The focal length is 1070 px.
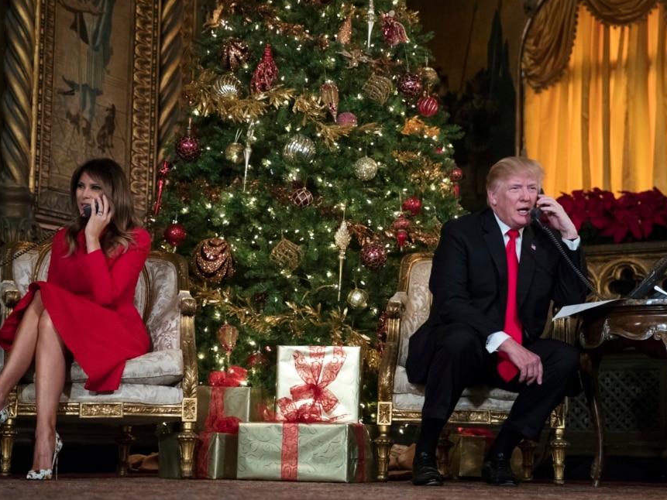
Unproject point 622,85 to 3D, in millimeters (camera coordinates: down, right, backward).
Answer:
(-1297, 2276, -8424)

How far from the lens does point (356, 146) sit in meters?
5.75

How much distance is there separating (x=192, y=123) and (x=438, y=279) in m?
2.24

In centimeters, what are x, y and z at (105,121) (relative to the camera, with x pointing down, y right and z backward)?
(-82, -146, -681)

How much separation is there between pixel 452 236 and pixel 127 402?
1.44 m

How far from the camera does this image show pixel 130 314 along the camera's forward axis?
14.5 feet

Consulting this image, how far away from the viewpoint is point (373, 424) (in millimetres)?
5311

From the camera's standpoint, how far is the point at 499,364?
13.1ft

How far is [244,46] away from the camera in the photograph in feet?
18.9

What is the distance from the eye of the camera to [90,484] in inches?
138

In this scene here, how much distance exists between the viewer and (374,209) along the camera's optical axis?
18.3ft

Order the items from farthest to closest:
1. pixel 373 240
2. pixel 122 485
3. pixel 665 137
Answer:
pixel 665 137 → pixel 373 240 → pixel 122 485

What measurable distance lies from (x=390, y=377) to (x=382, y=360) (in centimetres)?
9

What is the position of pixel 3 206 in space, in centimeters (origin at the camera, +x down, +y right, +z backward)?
(-24, -184, -594)

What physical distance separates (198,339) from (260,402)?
0.72m

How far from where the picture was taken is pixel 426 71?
6.04m

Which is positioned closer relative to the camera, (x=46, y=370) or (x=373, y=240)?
(x=46, y=370)

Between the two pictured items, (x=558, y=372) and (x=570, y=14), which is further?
(x=570, y=14)

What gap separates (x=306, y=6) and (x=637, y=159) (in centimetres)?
348

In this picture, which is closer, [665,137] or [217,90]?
[217,90]

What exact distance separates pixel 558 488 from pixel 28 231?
10.8 ft

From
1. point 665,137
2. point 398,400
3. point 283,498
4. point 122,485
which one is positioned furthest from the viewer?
point 665,137

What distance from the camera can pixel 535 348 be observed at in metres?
4.02
